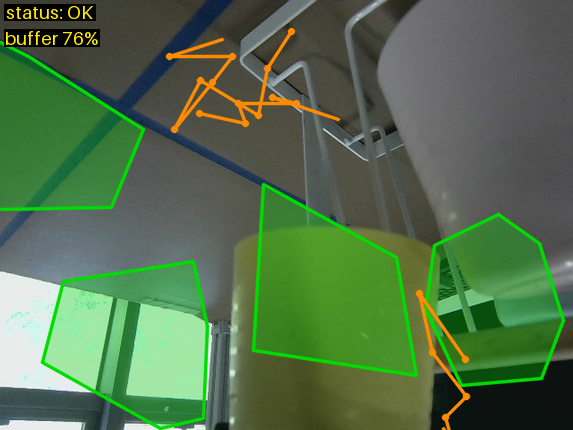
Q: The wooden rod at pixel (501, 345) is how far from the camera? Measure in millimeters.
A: 145 mm
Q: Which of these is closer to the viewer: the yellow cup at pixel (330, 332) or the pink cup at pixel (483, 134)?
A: the yellow cup
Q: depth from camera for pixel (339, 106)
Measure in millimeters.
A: 278 mm
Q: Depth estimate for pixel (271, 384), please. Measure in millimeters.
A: 87 mm
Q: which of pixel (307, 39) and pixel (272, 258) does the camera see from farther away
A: pixel (307, 39)
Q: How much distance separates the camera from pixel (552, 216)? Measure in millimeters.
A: 96 mm
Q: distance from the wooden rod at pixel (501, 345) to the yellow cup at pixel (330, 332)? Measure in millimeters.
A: 94 mm
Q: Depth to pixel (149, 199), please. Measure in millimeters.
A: 385 mm
